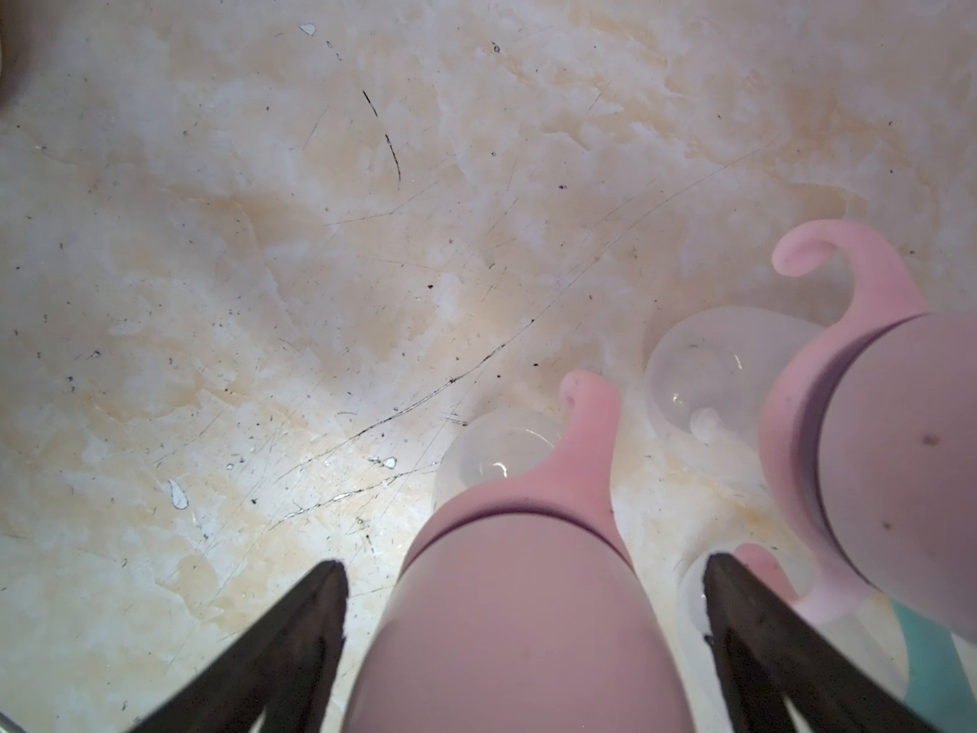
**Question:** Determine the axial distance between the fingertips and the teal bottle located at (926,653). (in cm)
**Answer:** 1.7 cm along the approach axis.

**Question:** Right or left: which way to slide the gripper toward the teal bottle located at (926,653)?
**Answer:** The teal bottle located at (926,653)? right.

